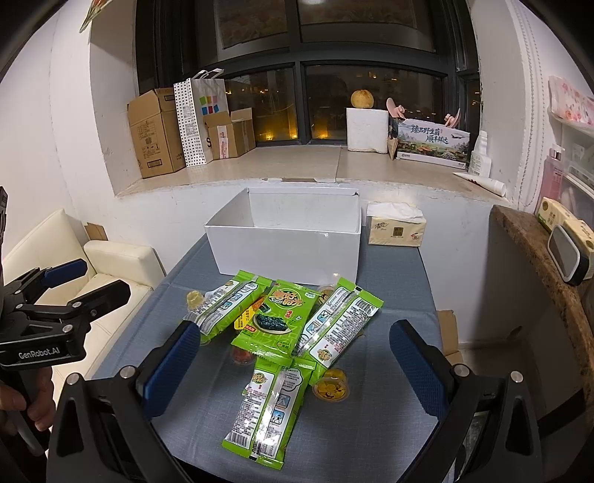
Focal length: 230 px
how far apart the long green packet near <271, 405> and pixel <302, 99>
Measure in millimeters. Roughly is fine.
1089 millimeters.
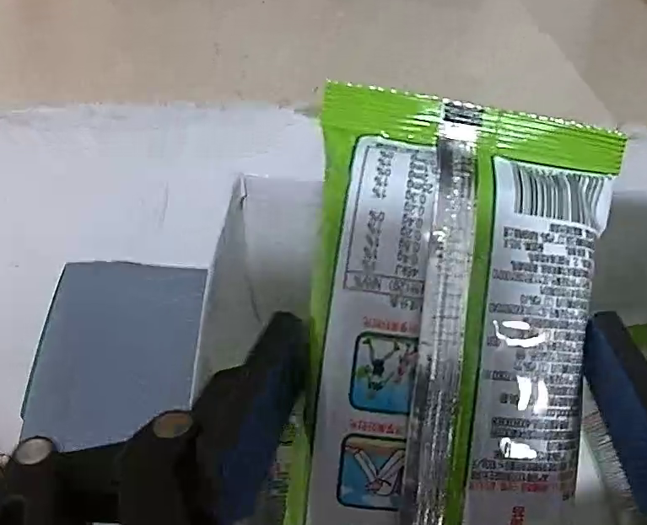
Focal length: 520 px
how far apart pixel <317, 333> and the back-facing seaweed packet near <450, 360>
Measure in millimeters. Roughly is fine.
28 millimeters.
